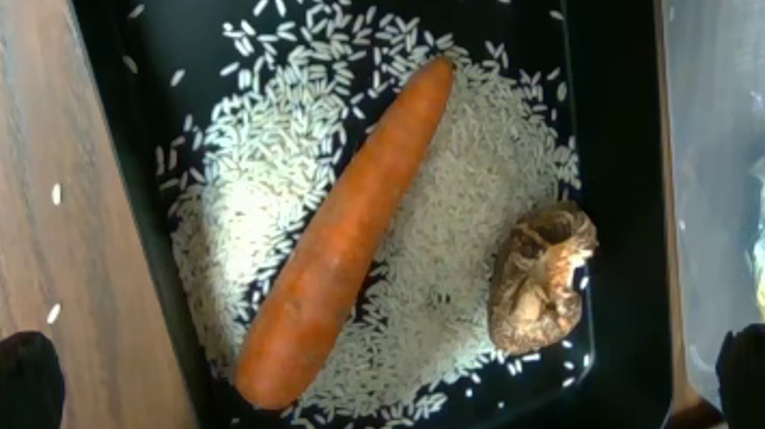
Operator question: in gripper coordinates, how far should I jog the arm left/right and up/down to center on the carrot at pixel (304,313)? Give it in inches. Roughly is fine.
left: 1 inch, down: 4 inches
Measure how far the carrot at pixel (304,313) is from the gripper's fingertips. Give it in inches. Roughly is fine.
6 inches
